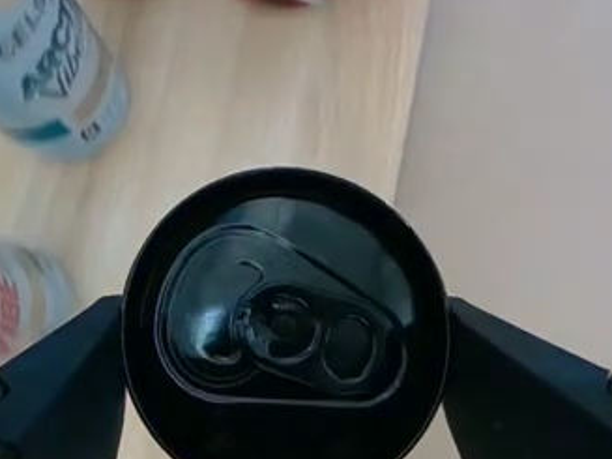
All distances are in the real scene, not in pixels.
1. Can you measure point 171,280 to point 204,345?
1.1cm.
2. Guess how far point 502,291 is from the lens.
28.2cm.
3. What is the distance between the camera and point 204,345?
9.3cm.
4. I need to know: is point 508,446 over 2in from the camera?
Yes.
